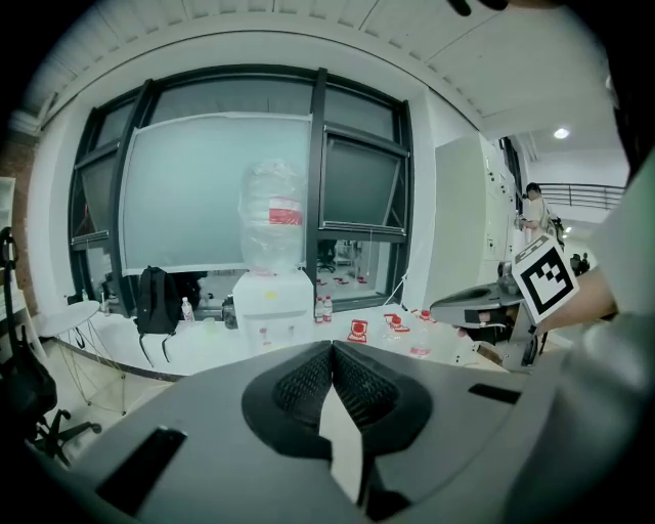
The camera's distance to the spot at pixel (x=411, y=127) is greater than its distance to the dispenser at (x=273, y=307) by 612 millimetres.
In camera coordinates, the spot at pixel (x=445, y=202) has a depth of 996 millimetres.
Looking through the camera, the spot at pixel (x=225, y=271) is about 1082 millimetres away.
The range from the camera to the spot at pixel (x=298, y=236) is 621 millimetres.
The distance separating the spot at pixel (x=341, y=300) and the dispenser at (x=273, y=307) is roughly 953 millimetres.
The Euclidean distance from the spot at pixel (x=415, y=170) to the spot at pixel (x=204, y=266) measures 1997 millimetres.
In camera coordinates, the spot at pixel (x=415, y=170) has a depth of 1240 millimetres.
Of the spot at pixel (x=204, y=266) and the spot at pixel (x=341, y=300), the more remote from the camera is the spot at pixel (x=341, y=300).
